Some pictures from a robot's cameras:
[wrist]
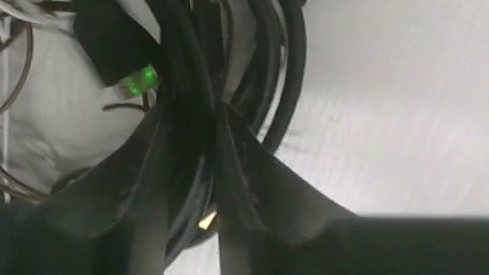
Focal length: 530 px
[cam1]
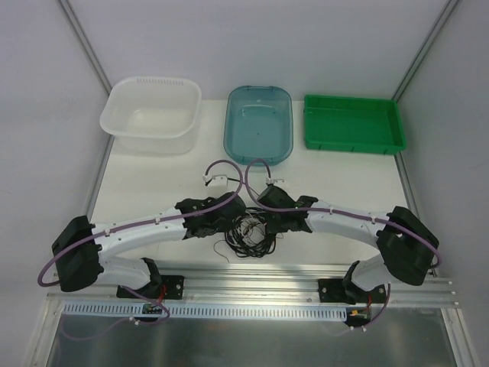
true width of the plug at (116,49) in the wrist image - 17 mm.
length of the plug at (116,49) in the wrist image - 28 mm.
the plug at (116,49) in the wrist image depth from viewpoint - 137 mm.
